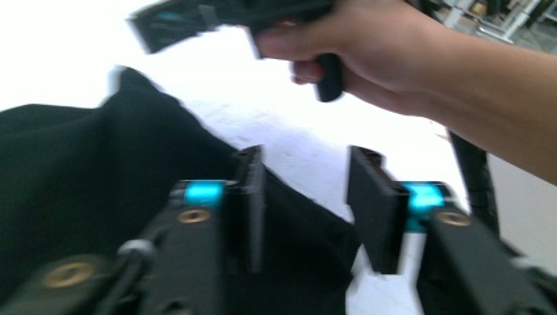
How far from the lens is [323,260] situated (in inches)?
7.12

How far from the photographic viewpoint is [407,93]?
0.200m

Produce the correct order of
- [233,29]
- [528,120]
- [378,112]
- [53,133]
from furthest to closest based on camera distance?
[233,29] → [378,112] → [53,133] → [528,120]

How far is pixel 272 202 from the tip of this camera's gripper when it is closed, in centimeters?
9.1

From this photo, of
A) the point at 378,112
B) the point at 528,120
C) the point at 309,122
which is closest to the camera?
the point at 528,120

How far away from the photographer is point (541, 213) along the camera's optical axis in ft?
0.975

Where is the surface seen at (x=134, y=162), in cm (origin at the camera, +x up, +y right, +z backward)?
(-0.3, -9.9, -19.6)

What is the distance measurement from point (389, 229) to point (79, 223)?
164mm

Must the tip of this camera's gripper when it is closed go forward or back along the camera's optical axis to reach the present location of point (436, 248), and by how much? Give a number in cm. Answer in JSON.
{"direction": "back", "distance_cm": 4.9}

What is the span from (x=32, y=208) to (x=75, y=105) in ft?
0.335

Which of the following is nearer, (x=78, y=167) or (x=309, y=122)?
(x=78, y=167)

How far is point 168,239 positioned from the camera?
0.192ft

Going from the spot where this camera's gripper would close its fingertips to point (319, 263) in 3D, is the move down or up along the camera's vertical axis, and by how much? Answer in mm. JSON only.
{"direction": "down", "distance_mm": 60}

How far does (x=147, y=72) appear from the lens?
283 mm

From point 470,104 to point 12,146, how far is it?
0.966 ft

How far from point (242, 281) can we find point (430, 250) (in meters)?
0.123

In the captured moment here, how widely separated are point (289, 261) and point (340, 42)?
141 mm

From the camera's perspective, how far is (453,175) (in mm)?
298

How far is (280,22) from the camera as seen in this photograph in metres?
0.184

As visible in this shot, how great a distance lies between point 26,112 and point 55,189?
80 millimetres

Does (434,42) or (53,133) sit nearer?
(434,42)

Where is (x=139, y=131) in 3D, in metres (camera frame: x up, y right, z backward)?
(0.019, -0.103, -0.211)

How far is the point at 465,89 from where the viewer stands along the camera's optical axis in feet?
0.579

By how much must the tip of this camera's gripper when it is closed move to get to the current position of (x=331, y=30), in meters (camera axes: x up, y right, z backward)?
(0.085, 0.023, -0.059)

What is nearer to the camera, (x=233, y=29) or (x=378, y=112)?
(x=378, y=112)

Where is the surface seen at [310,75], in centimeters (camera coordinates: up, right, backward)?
(6.3, 2.4, -21.8)

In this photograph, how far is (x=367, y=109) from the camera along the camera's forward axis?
34.8 cm
